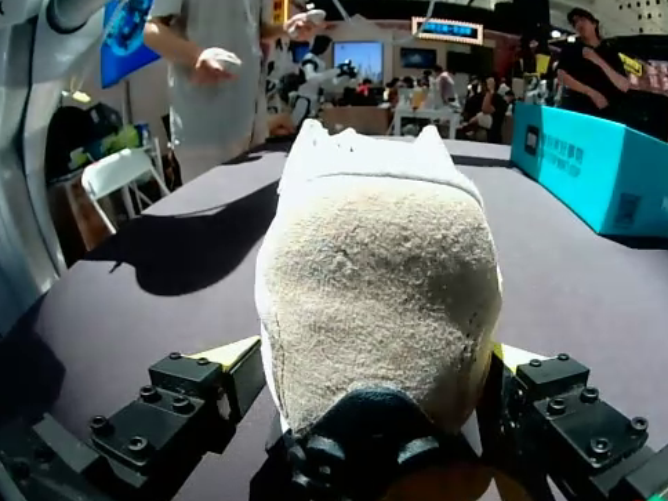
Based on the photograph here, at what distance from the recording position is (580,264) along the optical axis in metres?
0.21

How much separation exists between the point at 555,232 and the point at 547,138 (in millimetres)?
223

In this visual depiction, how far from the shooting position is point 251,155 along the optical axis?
2.164 ft

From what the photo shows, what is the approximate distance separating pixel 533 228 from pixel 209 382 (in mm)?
337

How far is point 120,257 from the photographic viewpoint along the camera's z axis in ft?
0.88

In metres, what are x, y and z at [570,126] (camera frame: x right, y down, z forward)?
(0.336, -0.179, 0.287)

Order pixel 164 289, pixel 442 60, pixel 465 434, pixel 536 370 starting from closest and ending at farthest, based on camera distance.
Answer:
pixel 536 370, pixel 465 434, pixel 164 289, pixel 442 60

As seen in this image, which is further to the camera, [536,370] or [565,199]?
[565,199]

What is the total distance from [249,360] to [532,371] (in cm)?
9.8

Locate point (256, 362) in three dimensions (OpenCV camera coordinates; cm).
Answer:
(-3.3, 4.6, 11.2)

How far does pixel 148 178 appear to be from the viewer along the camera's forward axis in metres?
1.75

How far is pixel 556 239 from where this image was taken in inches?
9.77

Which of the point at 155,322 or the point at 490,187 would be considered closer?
the point at 155,322

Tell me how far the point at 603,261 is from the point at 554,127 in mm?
260

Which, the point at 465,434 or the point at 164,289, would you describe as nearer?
the point at 465,434

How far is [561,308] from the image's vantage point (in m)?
0.17

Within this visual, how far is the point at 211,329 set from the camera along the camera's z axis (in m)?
0.18

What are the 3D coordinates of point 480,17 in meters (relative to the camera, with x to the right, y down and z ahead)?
(3.081, -5.205, 4.276)

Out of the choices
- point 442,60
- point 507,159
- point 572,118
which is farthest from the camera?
point 442,60

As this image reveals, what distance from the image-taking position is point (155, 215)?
1.200 ft

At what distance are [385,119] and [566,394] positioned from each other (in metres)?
2.65

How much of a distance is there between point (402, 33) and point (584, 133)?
6764 mm

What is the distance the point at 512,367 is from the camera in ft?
0.24
